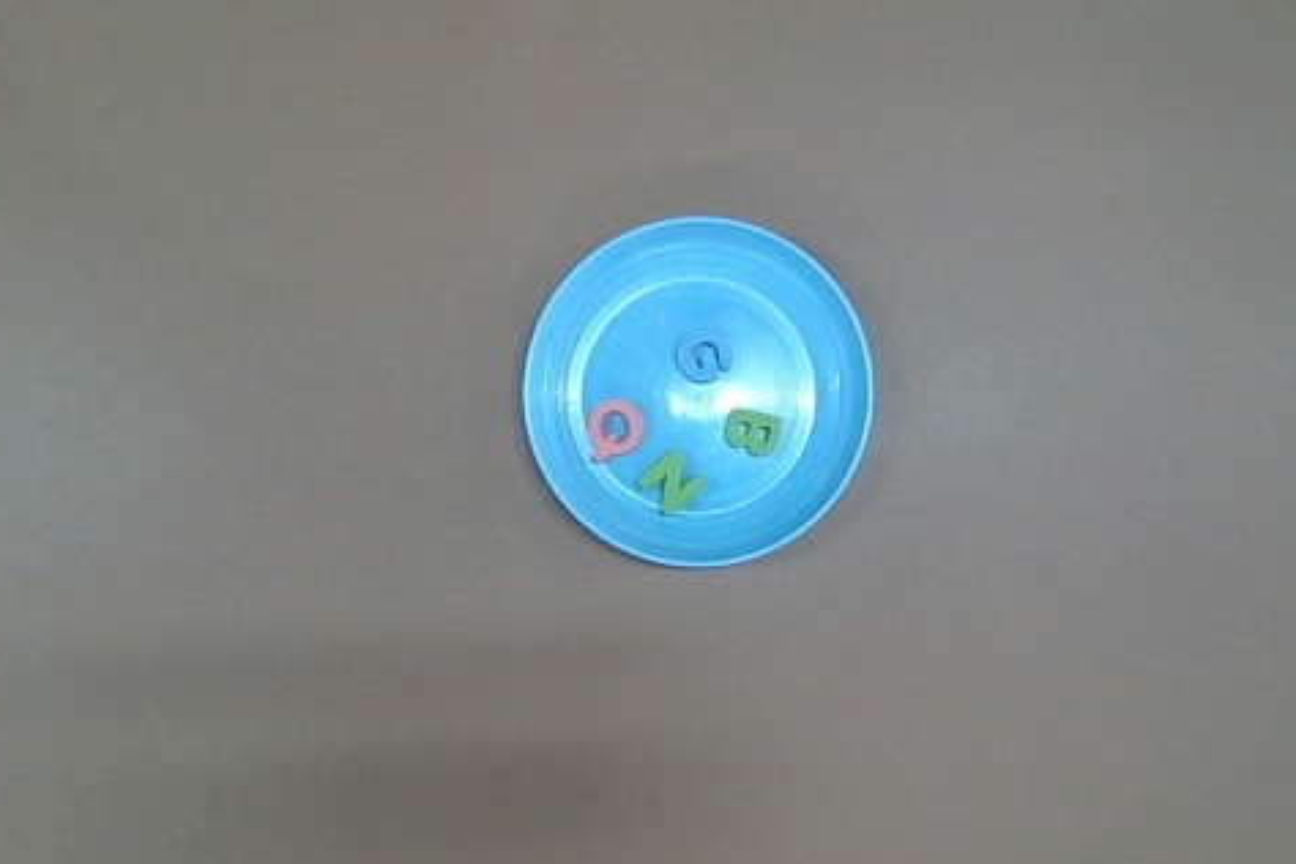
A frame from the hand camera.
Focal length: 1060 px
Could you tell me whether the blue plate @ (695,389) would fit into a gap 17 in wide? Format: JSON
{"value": true}

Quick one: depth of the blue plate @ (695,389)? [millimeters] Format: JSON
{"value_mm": 619}

